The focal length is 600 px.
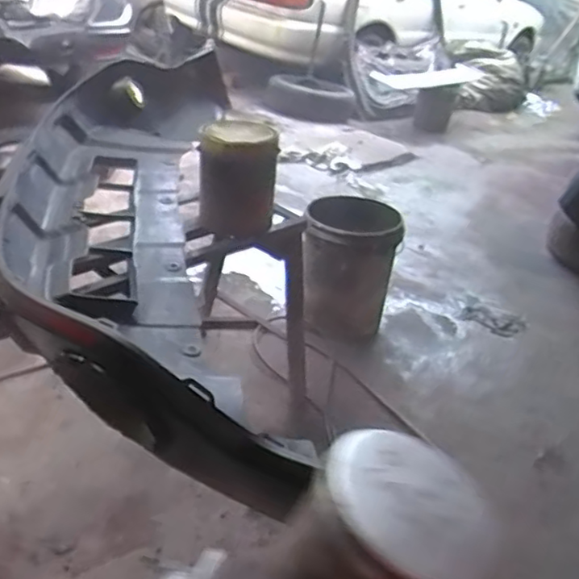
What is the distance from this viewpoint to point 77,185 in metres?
1.341

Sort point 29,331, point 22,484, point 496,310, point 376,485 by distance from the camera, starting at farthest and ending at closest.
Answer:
point 496,310, point 22,484, point 29,331, point 376,485

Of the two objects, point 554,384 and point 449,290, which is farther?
point 449,290

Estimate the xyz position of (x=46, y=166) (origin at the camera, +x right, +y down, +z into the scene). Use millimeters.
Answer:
(-531, -269, 1318)

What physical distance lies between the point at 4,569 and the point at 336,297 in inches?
42.14

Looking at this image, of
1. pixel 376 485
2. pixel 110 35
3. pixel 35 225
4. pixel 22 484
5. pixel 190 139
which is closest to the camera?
pixel 376 485

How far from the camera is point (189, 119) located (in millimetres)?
1754

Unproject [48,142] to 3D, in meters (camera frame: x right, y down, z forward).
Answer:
(-0.554, -0.339, 1.390)

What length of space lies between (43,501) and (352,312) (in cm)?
97.2

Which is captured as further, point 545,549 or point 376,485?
point 545,549

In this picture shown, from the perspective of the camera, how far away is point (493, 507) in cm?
137.6

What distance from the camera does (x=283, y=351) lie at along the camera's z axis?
165.0 centimetres

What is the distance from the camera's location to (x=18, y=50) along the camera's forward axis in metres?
2.524

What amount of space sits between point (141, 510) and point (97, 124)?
0.963 metres

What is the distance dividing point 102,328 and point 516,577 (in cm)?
100.2

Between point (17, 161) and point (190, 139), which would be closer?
point (17, 161)

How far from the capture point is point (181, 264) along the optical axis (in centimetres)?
115.6

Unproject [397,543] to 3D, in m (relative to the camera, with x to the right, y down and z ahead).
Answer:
(0.039, 0.093, 0.221)

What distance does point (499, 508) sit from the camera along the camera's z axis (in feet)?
4.537

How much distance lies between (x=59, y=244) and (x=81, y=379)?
1.724ft

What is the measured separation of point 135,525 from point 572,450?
1.067 m

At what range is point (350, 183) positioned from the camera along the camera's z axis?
9.524 feet

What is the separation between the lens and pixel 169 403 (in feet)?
1.953
